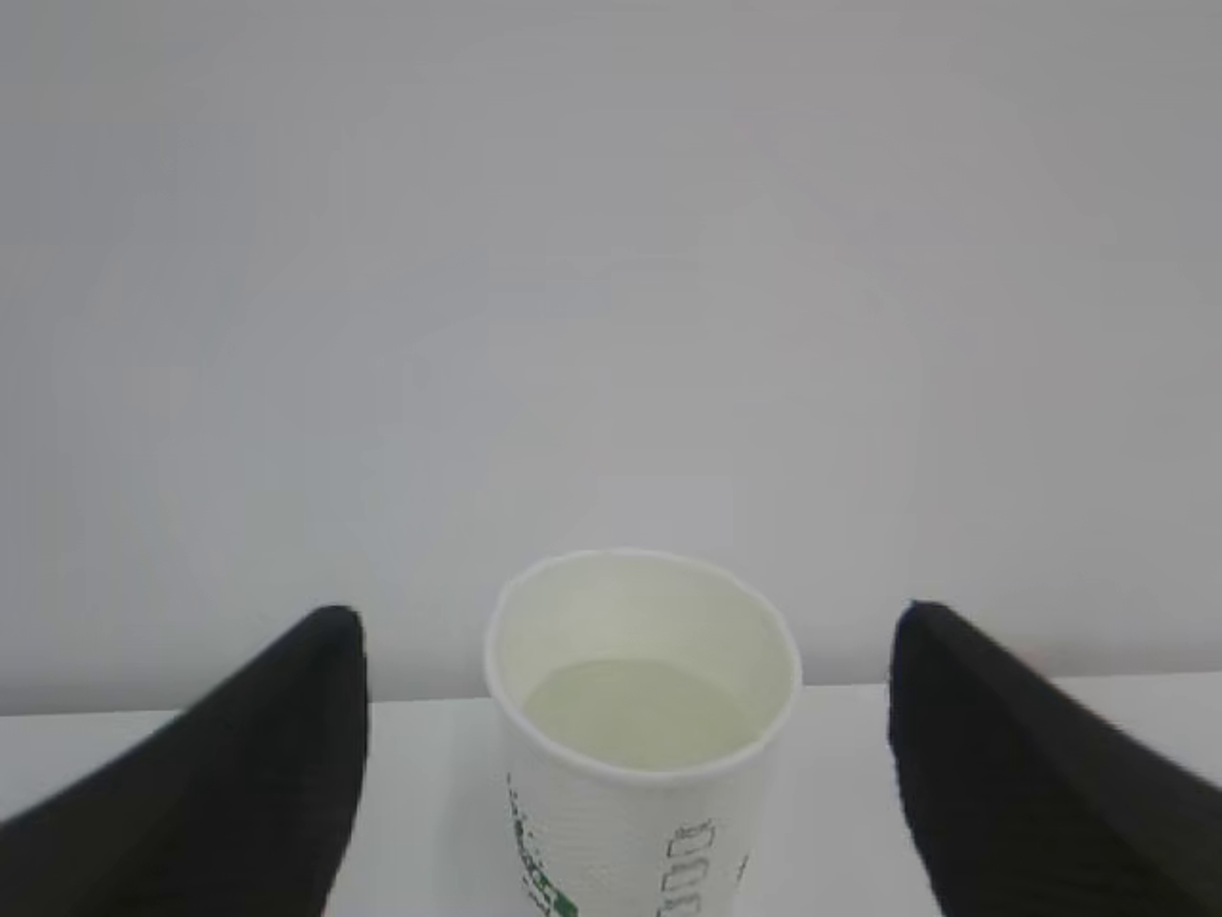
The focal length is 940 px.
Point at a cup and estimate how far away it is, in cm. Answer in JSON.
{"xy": [648, 820], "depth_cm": 21.4}
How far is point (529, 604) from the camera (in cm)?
26.7
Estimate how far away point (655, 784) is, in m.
0.207
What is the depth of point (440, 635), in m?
0.410
